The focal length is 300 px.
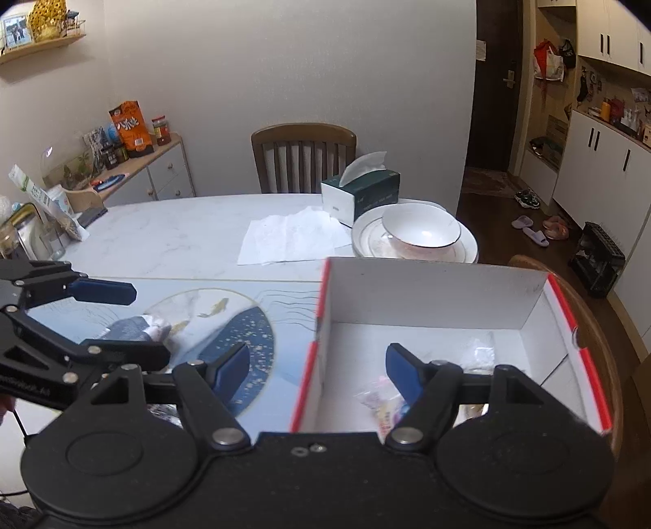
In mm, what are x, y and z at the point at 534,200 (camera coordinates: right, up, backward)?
(1883, 678, -2097)

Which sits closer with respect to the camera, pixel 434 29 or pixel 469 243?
pixel 469 243

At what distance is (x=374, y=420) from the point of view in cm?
29.5

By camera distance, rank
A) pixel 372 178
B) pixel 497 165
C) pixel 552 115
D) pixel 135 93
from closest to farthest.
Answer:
pixel 372 178, pixel 135 93, pixel 552 115, pixel 497 165

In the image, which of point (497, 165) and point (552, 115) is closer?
point (552, 115)

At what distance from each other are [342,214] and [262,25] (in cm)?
95.7

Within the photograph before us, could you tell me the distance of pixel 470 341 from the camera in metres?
0.349

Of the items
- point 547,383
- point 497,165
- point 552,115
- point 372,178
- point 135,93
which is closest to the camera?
point 547,383

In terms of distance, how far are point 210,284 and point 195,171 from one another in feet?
3.583

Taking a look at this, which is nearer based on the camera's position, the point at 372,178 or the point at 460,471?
the point at 460,471

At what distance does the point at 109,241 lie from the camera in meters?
0.611

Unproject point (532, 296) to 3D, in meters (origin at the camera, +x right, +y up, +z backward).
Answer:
(0.274, -0.023, -0.319)

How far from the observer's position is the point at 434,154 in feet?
3.868

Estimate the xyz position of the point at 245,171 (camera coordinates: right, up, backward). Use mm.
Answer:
(-339, 497, -1322)

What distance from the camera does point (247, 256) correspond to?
1.718ft

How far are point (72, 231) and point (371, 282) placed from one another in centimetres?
78.4

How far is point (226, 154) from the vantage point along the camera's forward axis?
126.9 cm

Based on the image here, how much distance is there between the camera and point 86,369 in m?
0.110

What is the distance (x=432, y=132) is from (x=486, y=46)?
1.922 m

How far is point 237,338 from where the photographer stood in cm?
39.1

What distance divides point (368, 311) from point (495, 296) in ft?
0.541

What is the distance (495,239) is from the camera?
5.917ft

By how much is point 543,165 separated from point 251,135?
95.17 inches
